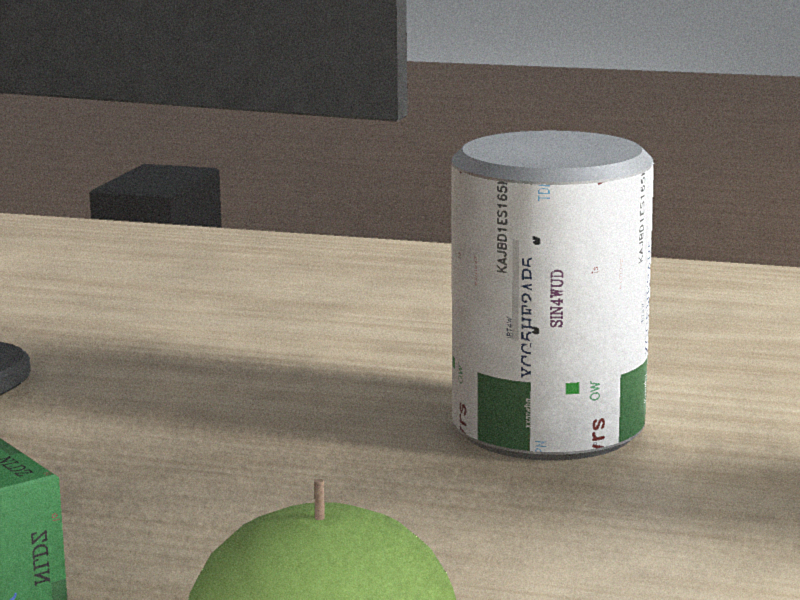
is point (441, 364) nearer to camera compared to point (593, 340)
(Y/N) N
How far away from the viewer does the can at (550, 292) sit? 653 mm
What is the Euclidean distance between the can at (550, 292) and point (768, 109)? 3943 mm
Which is closest to the camera between point (606, 234) and point (263, 115)? Point (606, 234)
How far away does point (89, 465) sit from the point where this was shot? 676 mm
